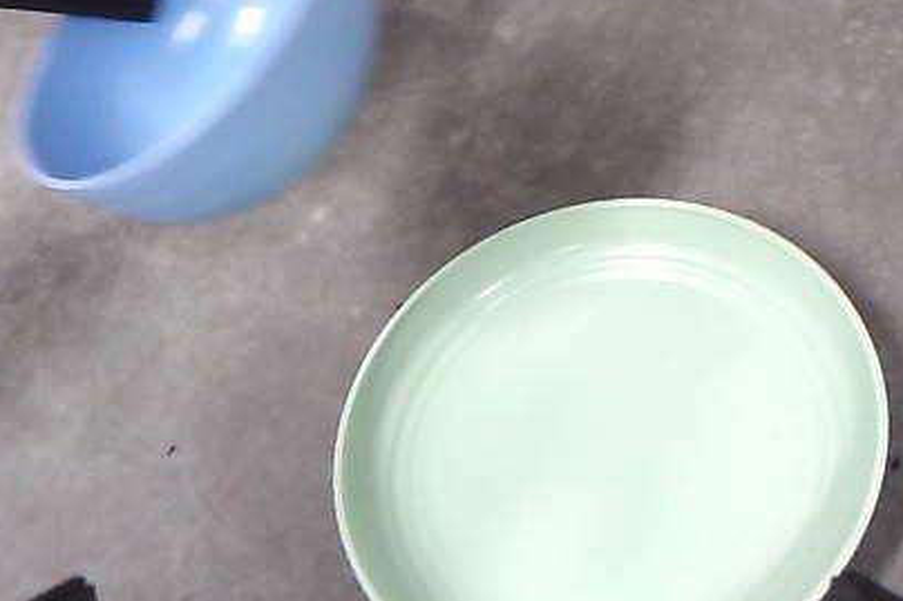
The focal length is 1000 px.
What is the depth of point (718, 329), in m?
0.384
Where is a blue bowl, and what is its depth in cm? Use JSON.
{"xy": [244, 106], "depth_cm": 31.2}
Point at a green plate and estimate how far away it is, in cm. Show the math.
Location: (611, 445)
Edges: (336, 452), (884, 452)
Size in the image = 884 - 336 = 548 px
Actual size ≈ 19.6 cm
Distance = focal length × actual size / size in the image = 1000 × 19.6 / 548 = 35.8 cm
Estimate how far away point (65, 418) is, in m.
0.488
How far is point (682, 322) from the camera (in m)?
0.391
